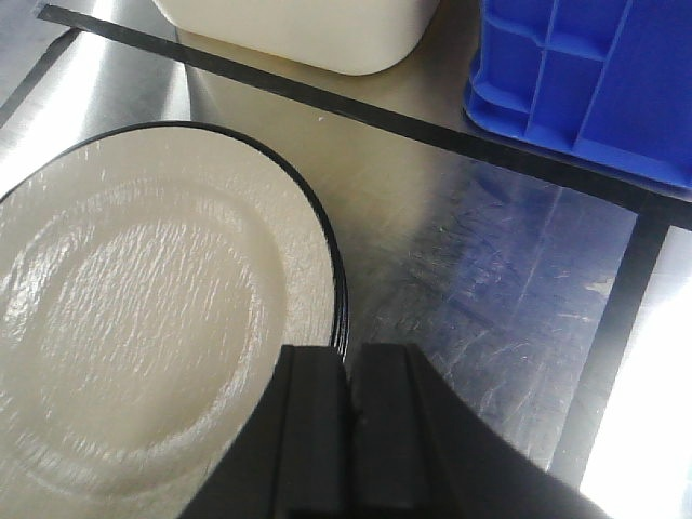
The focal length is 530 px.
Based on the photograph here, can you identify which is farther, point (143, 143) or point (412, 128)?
point (412, 128)

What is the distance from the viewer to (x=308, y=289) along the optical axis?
25.8 centimetres

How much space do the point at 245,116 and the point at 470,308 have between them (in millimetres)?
211

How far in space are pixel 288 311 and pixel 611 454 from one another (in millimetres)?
175

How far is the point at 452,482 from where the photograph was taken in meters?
0.070

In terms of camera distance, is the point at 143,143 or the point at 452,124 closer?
the point at 143,143

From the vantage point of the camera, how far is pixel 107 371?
282mm

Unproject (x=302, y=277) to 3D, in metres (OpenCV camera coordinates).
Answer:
(-0.022, 0.018, 0.262)

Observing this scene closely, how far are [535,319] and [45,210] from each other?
0.939ft

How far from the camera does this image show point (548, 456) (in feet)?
0.886

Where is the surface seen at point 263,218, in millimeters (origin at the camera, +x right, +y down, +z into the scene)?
(-45, -12, 284)

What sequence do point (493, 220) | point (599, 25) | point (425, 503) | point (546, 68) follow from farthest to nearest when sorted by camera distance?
point (493, 220) > point (546, 68) > point (599, 25) > point (425, 503)

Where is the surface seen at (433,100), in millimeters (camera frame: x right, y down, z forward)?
(60, -99, 373)

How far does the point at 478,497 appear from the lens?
0.220 feet

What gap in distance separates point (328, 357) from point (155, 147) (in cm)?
24.3

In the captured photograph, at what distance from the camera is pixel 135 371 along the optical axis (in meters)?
0.280

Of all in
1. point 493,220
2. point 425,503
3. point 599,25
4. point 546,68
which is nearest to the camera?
point 425,503

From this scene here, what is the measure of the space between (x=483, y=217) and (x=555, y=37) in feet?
0.360

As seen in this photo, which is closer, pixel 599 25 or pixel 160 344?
pixel 599 25

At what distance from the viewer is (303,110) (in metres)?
0.383

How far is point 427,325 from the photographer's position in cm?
30.5

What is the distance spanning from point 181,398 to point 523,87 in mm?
251

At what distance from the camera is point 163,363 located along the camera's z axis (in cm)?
28.1
